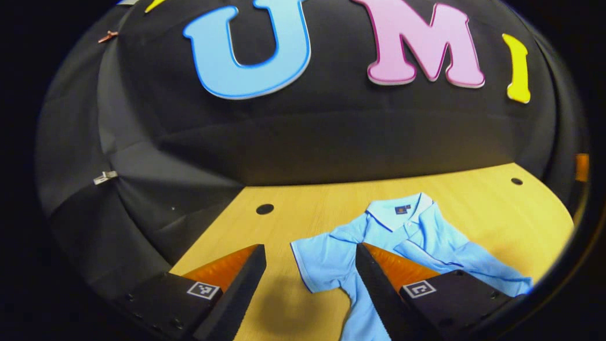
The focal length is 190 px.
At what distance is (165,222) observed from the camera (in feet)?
1.704

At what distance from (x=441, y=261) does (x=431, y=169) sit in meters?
0.336

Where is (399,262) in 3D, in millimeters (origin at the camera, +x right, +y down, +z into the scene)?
(67, 74, 103)

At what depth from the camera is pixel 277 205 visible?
51.7cm

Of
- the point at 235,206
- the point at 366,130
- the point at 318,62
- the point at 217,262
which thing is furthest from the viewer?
the point at 235,206

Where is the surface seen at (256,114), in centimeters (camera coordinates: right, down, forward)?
(-11.7, -15.7, 43.4)

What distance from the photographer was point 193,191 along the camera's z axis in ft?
1.858

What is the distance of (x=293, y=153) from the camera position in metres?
0.503

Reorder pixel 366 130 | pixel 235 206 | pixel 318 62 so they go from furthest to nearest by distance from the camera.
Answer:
pixel 235 206, pixel 366 130, pixel 318 62

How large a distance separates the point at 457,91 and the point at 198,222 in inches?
37.37

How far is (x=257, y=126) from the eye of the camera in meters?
0.456

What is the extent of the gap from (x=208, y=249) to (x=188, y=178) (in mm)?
302

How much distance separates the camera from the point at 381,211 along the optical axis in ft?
1.347

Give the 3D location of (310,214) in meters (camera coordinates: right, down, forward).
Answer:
(0.018, 0.128, 0.457)

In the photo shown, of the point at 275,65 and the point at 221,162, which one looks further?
the point at 221,162

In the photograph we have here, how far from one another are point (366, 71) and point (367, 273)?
0.414 meters

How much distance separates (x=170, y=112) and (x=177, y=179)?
0.831 feet

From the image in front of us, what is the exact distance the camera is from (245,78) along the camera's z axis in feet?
1.214

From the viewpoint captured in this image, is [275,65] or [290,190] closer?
[275,65]

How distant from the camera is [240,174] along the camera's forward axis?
574 millimetres

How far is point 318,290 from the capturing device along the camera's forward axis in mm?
250

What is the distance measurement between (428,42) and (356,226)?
533 mm

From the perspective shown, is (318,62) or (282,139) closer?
(318,62)
